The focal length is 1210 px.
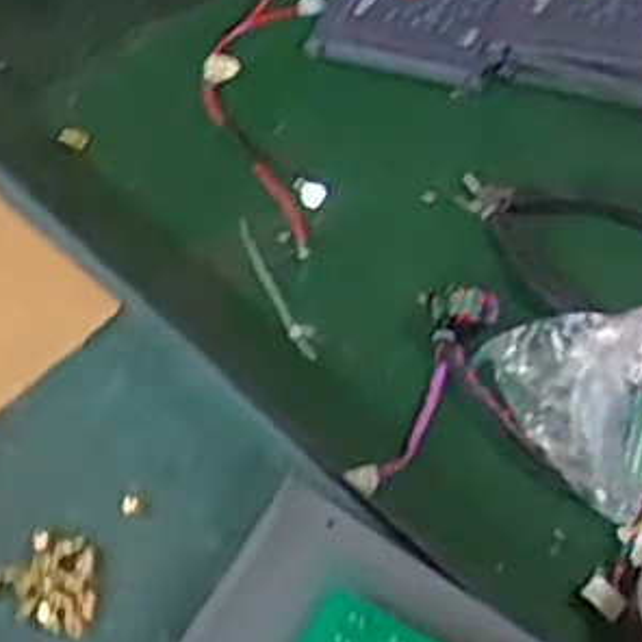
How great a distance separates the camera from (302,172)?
92.2 cm

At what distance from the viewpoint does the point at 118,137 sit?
0.928m

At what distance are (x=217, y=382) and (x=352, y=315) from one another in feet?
0.486

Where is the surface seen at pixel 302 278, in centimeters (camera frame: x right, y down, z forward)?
(-1.3, -2.9, 83.8)

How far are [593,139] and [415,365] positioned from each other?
24.0cm

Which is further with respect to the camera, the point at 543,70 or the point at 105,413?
the point at 543,70

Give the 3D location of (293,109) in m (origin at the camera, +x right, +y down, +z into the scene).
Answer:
(-0.021, -0.163, 0.937)

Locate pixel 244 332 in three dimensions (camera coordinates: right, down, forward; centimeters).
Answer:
(-5.3, 0.8, 82.1)

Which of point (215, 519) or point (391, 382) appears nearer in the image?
point (215, 519)

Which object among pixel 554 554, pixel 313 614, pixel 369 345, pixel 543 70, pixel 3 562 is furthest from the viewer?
pixel 543 70

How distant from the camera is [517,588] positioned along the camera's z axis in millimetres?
710

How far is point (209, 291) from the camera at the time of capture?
2.779 ft

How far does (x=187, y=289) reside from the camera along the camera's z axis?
845 mm

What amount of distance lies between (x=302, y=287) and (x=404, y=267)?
7.4 centimetres

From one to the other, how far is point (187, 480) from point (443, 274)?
27.1 cm

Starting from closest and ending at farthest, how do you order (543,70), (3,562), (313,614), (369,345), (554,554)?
(313,614)
(3,562)
(554,554)
(369,345)
(543,70)

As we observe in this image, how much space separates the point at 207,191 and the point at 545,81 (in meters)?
0.277

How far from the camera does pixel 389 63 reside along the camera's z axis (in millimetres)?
966

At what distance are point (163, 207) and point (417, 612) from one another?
443 mm

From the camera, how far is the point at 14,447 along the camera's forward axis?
68.8 centimetres

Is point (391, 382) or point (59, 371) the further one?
point (391, 382)

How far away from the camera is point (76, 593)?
64.1 cm

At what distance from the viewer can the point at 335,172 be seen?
91.1 centimetres
